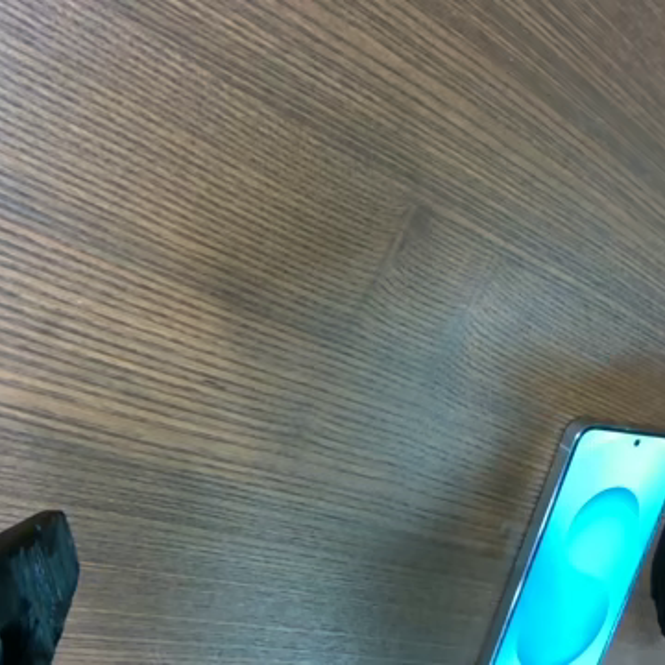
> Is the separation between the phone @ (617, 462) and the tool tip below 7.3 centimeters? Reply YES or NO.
NO
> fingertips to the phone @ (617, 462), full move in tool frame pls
10.1 centimeters to the right, then 8.4 centimeters down, then 12.7 centimeters forward
